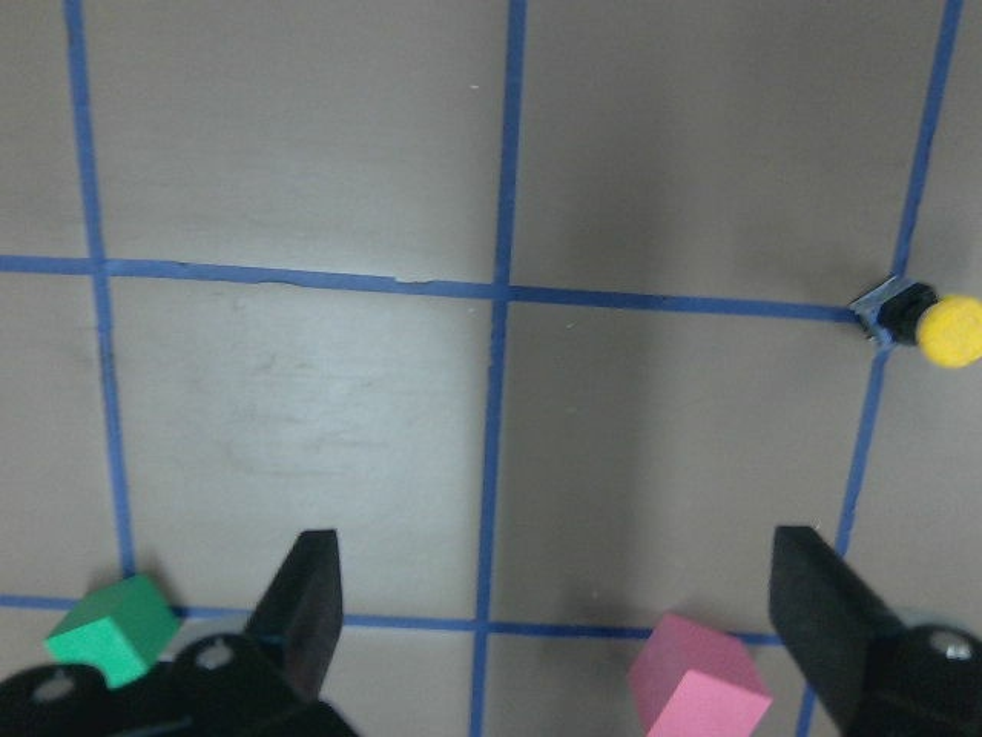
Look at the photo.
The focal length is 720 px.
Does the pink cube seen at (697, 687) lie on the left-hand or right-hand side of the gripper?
Right.
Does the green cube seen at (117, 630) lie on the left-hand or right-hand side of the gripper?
Left.
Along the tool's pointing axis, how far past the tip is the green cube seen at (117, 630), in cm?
24.5cm.
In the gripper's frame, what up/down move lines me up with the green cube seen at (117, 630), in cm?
18.0cm down.
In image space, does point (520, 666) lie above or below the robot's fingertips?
Below.
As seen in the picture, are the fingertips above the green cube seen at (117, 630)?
Yes.
